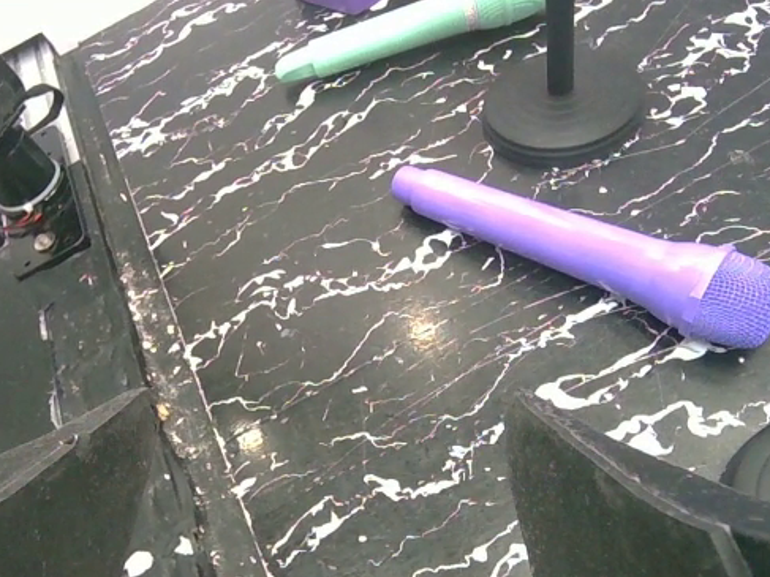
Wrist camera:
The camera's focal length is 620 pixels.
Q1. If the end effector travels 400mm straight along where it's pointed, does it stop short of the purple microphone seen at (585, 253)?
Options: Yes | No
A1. No

